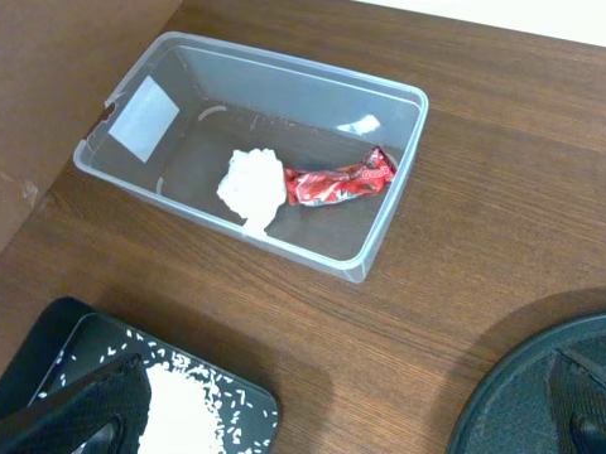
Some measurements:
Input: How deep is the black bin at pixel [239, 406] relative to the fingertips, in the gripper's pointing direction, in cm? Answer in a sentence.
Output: In the pointing direction, the distance still to close between the jaws and the black bin at pixel [239, 406] is 20 cm.
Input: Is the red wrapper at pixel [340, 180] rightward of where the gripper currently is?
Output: No.
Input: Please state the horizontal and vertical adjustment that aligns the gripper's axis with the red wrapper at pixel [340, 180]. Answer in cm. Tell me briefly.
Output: You'd move 1 cm left and 7 cm down.
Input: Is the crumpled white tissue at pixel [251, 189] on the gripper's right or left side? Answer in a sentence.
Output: With respect to the fingers, the crumpled white tissue at pixel [251, 189] is located on the left.
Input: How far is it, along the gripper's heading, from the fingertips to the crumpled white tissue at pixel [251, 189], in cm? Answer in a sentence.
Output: The forward offset of the crumpled white tissue at pixel [251, 189] from the gripper's fingertips along the gripper's axis is 35 cm.
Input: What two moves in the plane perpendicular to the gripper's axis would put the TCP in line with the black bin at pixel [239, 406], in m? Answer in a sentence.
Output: It's 0.10 m left and 0.25 m down in the gripper's frame.
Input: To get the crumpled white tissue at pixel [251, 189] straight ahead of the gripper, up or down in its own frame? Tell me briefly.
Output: Shift down.
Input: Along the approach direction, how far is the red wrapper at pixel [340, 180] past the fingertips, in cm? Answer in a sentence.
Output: Along where the gripper points, the separation between its tips and the red wrapper at pixel [340, 180] is 34 cm.
